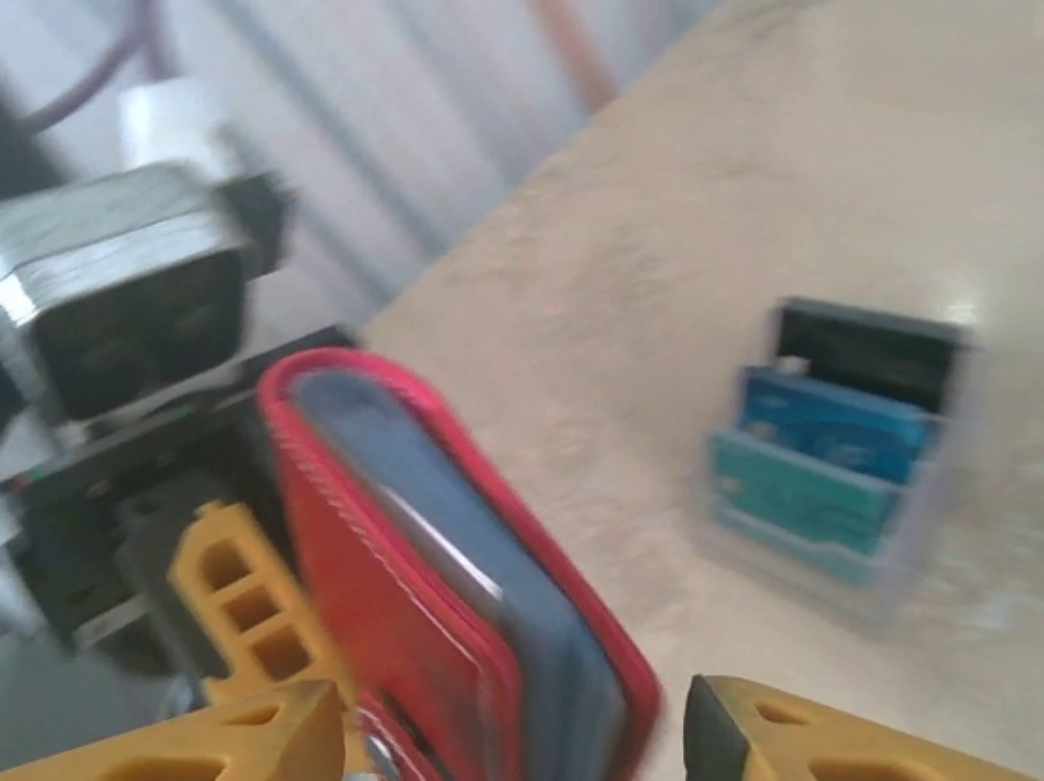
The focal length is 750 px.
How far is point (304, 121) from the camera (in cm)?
65.1
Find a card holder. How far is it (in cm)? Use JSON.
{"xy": [435, 670], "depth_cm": 9.7}
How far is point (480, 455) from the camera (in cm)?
11.0
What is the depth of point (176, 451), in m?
0.174
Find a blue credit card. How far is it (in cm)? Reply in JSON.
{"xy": [859, 431], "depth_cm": 32.7}
